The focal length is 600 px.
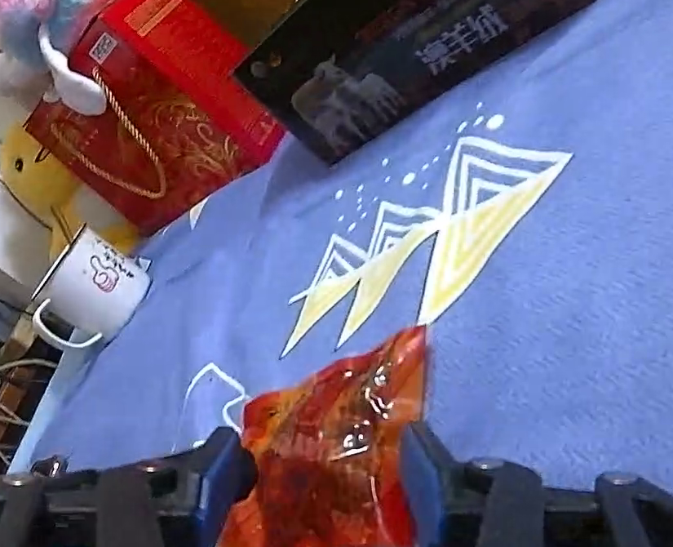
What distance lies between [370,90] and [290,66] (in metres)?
0.05

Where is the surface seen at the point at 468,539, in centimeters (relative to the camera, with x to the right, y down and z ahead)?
(2.2, 4.3, 9.1)

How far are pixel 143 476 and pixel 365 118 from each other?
0.912ft

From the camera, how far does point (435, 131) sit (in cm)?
27.3

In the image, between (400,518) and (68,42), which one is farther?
(68,42)

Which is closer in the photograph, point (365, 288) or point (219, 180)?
point (365, 288)

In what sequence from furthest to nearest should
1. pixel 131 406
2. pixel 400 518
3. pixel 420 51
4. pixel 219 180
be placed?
1. pixel 219 180
2. pixel 131 406
3. pixel 420 51
4. pixel 400 518

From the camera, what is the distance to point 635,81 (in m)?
0.18

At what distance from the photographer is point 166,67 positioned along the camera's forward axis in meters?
0.47

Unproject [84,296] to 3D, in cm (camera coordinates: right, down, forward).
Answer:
(-22.5, 2.0, 51.1)

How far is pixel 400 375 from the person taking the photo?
160mm

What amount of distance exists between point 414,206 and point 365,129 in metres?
0.11

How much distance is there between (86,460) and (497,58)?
356 mm

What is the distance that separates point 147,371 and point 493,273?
0.911 feet

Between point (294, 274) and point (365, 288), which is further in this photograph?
point (294, 274)

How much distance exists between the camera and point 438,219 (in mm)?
225

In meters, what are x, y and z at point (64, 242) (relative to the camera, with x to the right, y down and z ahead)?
(-0.301, -0.036, 0.625)

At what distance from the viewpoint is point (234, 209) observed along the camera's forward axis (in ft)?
1.51

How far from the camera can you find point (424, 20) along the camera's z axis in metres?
0.28

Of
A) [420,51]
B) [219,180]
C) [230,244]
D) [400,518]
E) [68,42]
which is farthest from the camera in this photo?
[219,180]

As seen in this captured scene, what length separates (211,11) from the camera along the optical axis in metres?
0.56

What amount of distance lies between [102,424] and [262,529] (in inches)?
11.09

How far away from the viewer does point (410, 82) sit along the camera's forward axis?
0.31m
